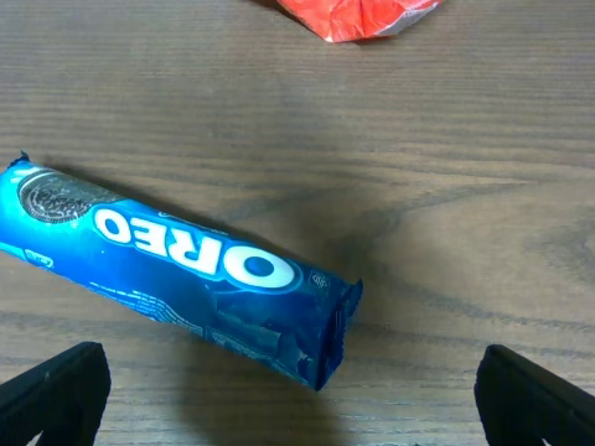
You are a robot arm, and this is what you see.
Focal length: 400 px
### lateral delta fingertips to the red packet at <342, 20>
3.2 centimeters right

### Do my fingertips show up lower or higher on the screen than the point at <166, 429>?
higher

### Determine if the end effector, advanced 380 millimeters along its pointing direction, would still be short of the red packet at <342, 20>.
nope

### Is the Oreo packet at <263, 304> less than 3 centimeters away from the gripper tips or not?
nope

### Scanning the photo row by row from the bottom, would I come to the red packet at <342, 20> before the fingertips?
nope

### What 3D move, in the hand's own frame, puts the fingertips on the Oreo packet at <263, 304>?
0.9 centimeters left, 2.6 centimeters down, 5.7 centimeters forward

